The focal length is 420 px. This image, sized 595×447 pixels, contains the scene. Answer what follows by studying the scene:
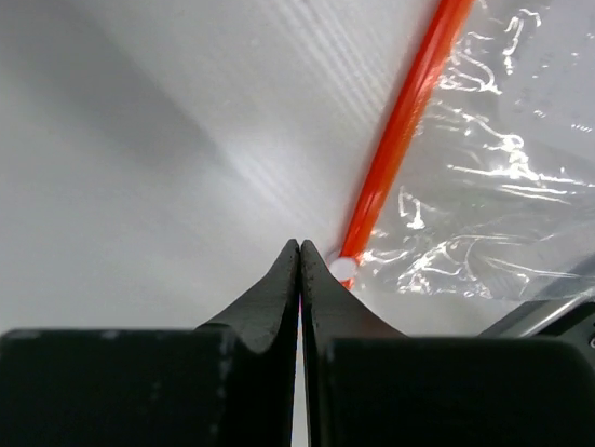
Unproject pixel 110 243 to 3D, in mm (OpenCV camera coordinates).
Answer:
(-94, 10, 211)

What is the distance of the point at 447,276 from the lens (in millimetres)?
270

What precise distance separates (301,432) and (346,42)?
6.17 inches

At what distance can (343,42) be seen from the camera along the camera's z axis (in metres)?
0.19

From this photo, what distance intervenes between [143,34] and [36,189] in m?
0.09

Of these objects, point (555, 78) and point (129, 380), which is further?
point (555, 78)

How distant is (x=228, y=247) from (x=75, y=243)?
0.07 metres

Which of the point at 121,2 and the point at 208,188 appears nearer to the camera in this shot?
the point at 121,2

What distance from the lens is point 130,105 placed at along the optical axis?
0.597 feet

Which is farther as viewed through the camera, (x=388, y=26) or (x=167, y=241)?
(x=167, y=241)

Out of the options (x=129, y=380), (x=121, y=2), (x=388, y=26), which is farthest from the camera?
(x=388, y=26)

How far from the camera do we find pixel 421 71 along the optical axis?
0.20 m

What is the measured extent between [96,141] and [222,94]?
2.35 inches

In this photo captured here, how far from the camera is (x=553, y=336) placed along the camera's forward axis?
30.8cm

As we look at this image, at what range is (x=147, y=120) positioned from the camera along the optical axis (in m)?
0.19

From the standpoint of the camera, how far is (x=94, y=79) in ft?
0.57

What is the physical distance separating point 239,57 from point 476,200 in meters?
0.15

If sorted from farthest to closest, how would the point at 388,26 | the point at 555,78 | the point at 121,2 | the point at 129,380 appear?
the point at 555,78 → the point at 388,26 → the point at 121,2 → the point at 129,380

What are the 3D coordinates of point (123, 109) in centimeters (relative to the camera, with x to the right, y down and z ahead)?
(-7.5, -4.9, 18.2)

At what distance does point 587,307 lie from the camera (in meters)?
0.31

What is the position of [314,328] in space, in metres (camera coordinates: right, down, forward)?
(0.003, 0.020, 0.080)

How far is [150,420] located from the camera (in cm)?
3.0

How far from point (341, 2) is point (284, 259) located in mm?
118
